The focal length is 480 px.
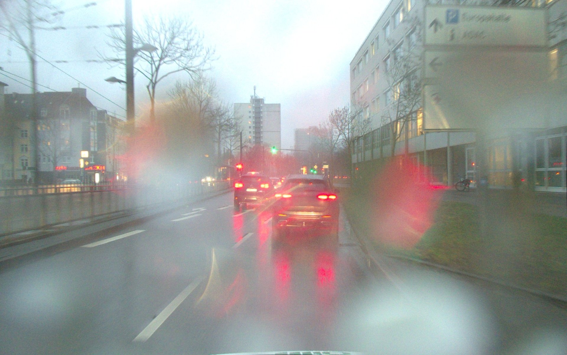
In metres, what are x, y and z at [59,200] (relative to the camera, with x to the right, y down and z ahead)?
(-5.45, 0.58, 11.37)

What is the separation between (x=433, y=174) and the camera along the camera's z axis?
41697mm

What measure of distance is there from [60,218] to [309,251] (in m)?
6.09

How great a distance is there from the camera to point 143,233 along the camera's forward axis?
1267 centimetres

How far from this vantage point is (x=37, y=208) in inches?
408

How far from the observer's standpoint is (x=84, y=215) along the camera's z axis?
12.8 meters

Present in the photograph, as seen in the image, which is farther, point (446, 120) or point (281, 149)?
point (281, 149)

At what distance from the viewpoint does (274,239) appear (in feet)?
40.0

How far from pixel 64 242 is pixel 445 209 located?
12.0 m

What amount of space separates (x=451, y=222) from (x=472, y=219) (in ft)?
1.77

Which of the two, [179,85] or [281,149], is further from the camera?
[179,85]

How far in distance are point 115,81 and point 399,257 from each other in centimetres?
1296

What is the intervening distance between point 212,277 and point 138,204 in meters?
11.5

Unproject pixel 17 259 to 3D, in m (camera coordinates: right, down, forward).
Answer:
(-4.57, 1.37, 8.06)

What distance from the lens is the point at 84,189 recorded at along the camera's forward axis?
41.8 feet

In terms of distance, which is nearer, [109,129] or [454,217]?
[454,217]

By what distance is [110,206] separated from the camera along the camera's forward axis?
14.8 metres

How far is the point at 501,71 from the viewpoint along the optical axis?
9946mm

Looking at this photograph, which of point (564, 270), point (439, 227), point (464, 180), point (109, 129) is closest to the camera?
point (564, 270)

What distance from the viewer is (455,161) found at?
45381 mm

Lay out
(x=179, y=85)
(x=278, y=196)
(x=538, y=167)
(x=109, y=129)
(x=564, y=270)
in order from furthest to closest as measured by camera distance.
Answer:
1. (x=109, y=129)
2. (x=179, y=85)
3. (x=538, y=167)
4. (x=278, y=196)
5. (x=564, y=270)

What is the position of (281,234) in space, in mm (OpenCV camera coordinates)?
(-174, 1457, 12234)

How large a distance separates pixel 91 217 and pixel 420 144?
30.3 ft
